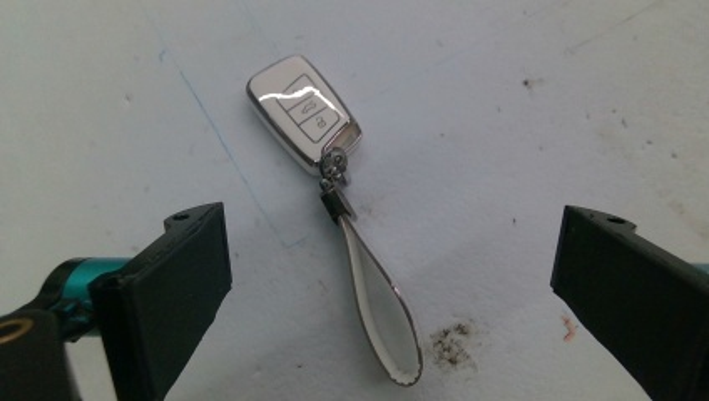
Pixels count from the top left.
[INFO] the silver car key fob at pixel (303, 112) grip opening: 0.039m
